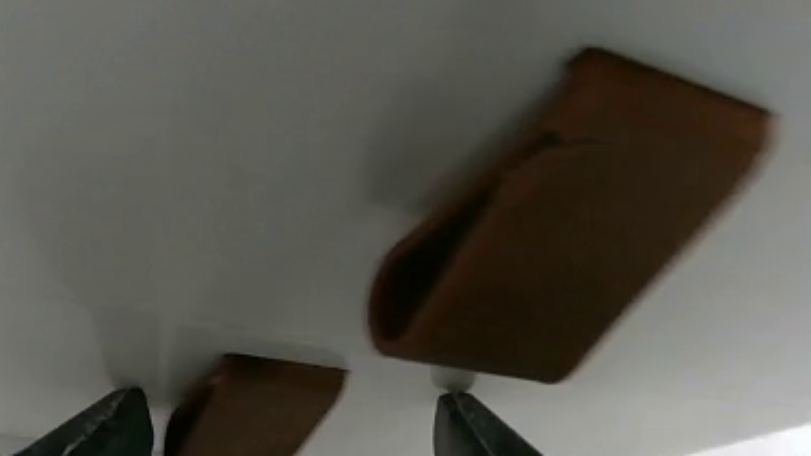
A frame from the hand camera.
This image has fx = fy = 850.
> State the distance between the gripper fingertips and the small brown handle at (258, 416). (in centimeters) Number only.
1.2
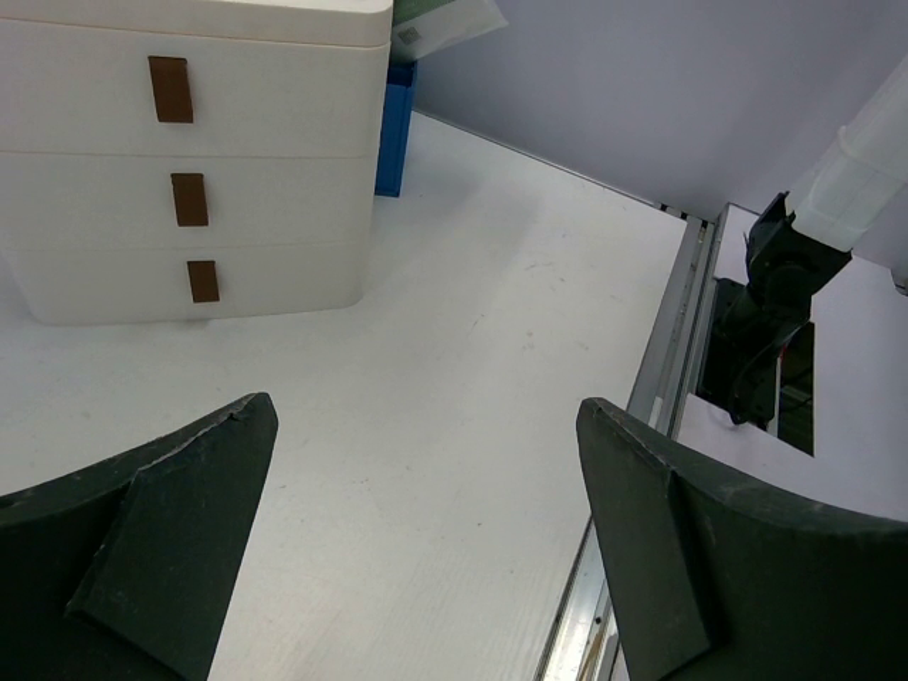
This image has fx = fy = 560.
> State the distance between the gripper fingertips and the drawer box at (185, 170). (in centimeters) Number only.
30.9
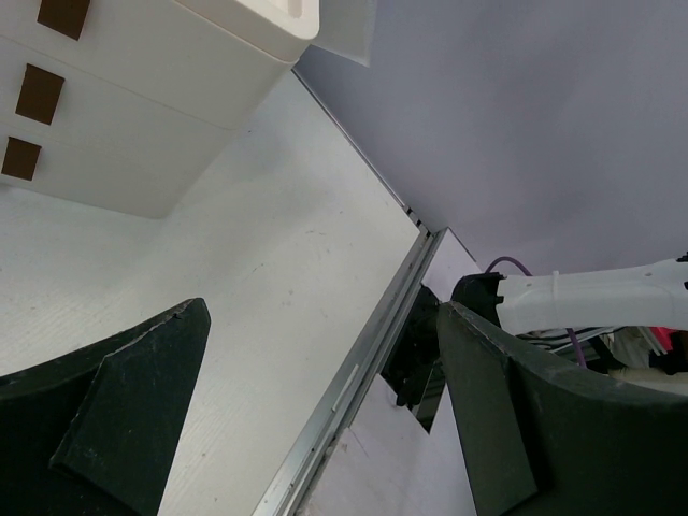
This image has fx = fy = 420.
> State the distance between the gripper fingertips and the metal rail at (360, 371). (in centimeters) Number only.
40.7
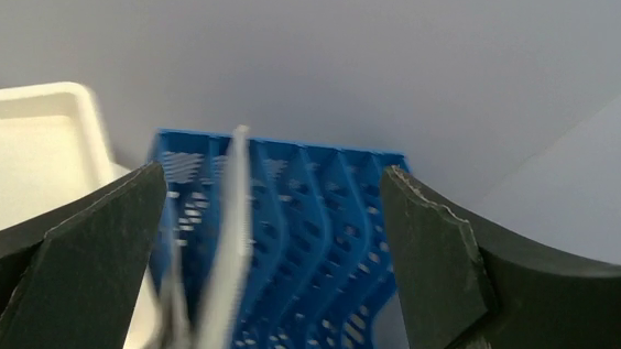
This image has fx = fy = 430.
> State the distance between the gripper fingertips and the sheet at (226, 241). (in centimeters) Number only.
22.1
